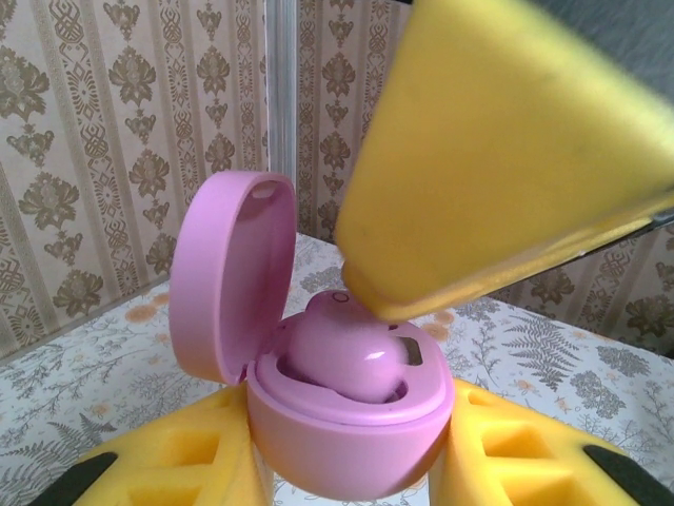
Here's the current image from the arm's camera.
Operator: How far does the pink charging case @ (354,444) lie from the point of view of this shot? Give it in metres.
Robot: Around 0.060 m.
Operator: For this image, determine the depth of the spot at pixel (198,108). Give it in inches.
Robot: Around 25.6 in.
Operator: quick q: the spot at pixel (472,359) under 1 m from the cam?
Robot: Yes.
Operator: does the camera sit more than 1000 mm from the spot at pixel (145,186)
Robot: No.
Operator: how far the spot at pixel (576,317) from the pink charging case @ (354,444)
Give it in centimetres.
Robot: Around 71.2 cm.
